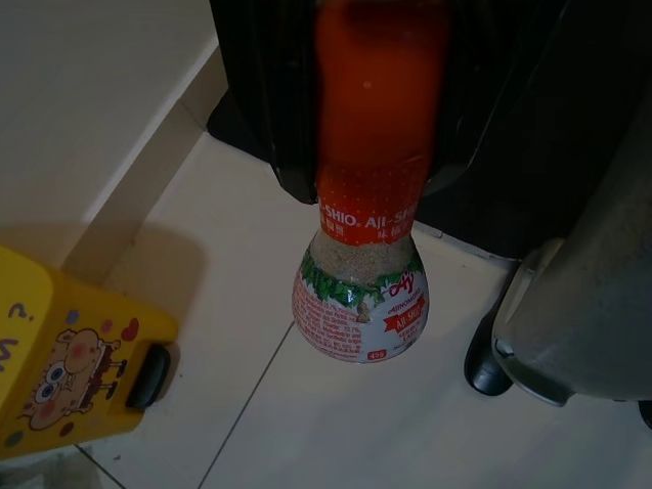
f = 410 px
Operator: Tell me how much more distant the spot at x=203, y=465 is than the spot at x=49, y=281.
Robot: 7.1 inches
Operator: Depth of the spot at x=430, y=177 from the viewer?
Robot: 3.2 inches
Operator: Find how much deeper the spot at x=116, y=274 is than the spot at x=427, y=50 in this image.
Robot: 23.0 inches
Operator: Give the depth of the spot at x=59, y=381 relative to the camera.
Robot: 15.4 inches
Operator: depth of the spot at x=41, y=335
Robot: 14.1 inches
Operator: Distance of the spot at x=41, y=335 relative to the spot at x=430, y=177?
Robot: 15.8 inches
